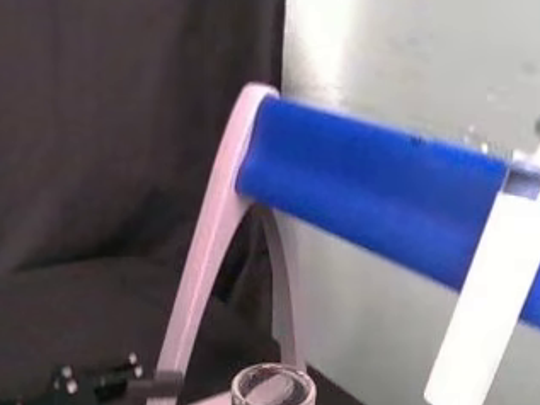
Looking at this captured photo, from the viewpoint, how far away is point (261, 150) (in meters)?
0.455

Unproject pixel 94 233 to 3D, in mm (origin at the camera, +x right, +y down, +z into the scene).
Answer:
(-213, 38, 800)

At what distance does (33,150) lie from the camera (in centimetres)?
71.9

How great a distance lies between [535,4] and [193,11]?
0.370 meters

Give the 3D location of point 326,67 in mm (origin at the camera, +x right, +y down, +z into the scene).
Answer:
(79, -194, 981)

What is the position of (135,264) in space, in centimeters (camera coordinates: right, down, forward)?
(-16.4, 7.6, 80.5)

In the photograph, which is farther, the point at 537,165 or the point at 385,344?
the point at 385,344

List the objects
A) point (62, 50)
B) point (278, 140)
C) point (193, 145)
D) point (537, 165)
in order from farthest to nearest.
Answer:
1. point (193, 145)
2. point (62, 50)
3. point (278, 140)
4. point (537, 165)

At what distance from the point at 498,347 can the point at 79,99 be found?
55.9cm

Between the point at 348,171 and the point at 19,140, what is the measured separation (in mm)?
440

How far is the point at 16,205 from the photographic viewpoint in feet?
2.390

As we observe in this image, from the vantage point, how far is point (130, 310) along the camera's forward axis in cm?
70.5

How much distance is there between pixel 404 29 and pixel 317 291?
16.88 inches

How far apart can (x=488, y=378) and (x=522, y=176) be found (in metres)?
0.093

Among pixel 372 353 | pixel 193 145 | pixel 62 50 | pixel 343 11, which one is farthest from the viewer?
pixel 372 353

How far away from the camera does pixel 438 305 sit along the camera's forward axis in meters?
0.897

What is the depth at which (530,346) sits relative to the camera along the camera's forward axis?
31.63 inches

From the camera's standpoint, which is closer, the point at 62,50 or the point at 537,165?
the point at 537,165

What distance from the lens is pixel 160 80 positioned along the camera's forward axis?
0.786 m

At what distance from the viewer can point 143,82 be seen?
2.538 ft

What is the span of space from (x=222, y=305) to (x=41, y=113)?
0.287 m

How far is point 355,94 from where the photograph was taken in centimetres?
94.9

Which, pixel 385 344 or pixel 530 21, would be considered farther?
pixel 385 344
